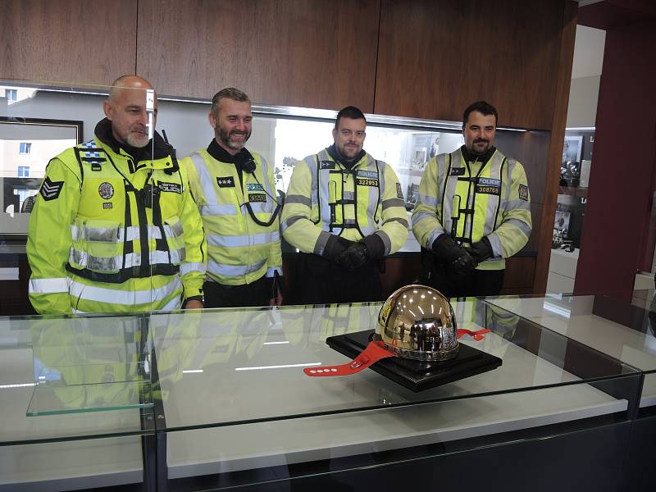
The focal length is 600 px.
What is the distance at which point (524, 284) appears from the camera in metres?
4.64

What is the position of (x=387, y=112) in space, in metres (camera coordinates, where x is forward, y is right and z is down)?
(3.93, 0.39, -0.87)

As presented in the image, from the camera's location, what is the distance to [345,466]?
1.07 m

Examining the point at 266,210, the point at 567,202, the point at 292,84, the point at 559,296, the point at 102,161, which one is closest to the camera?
the point at 102,161

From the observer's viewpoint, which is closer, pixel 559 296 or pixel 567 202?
pixel 559 296

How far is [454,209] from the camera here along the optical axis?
371cm

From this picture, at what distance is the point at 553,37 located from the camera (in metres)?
4.39

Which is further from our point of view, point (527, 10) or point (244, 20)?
point (527, 10)

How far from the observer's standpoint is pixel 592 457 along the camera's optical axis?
4.28 ft

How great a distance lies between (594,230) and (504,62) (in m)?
1.99

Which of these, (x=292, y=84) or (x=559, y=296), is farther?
(x=292, y=84)

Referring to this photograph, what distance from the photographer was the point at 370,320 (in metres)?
1.65

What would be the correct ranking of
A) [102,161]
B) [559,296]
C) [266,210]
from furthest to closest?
[266,210]
[559,296]
[102,161]

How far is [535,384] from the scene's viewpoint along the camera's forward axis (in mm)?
1238

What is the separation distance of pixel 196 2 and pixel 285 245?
59.5 inches

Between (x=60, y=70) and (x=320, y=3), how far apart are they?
1.56 meters

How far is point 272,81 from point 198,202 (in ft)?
3.53

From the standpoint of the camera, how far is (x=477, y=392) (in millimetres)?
1188

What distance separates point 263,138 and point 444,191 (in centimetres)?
119

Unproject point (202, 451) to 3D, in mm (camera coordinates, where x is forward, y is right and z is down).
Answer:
(1008, -212, 345)

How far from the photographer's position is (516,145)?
180 inches

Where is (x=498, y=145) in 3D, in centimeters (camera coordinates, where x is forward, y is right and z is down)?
(457, 130, -77)

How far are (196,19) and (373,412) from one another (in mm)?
2850
